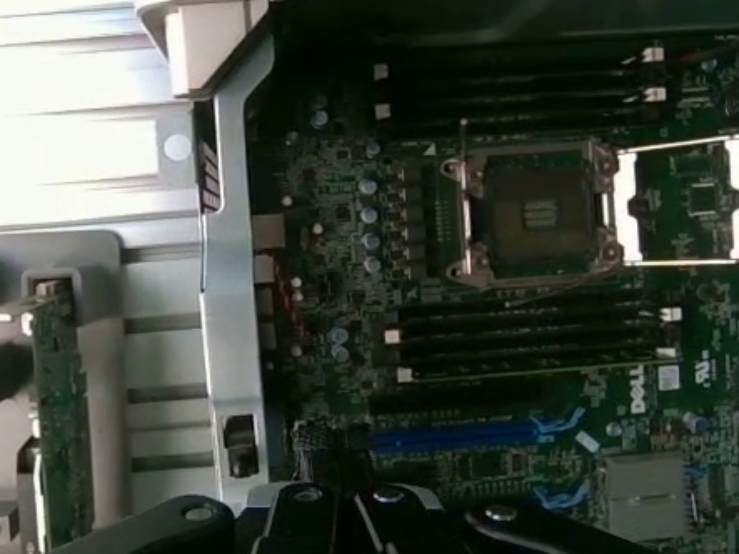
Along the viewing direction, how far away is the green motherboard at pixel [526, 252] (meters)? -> Somewhere near 0.352 meters.
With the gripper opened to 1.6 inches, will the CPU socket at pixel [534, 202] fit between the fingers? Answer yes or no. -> no
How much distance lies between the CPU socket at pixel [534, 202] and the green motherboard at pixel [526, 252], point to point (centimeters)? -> Close to 2.7 centimeters.
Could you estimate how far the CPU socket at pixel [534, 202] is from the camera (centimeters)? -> Roughly 35.1 centimeters from the viewpoint.
